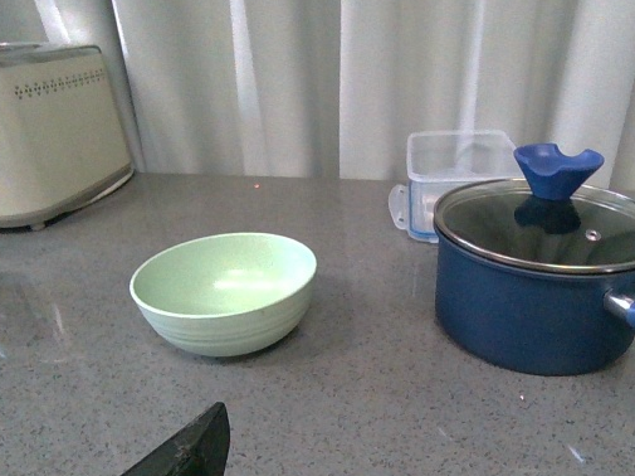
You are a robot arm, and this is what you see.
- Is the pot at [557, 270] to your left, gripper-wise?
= Nope
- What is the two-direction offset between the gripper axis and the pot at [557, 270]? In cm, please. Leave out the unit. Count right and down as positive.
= [9.6, 6.3]
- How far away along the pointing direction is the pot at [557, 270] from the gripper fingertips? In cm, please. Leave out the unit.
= 19.6
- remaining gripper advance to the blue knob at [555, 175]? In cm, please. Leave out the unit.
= 25.3
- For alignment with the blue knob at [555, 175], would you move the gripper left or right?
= right
